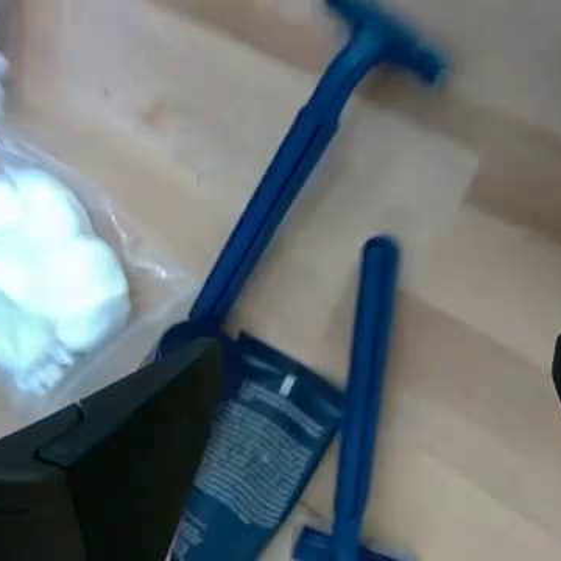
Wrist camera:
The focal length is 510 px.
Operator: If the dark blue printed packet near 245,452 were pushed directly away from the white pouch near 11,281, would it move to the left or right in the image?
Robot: right
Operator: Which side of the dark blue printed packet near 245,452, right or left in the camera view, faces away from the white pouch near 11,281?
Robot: right
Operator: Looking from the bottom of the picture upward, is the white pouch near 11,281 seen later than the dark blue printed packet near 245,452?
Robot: yes
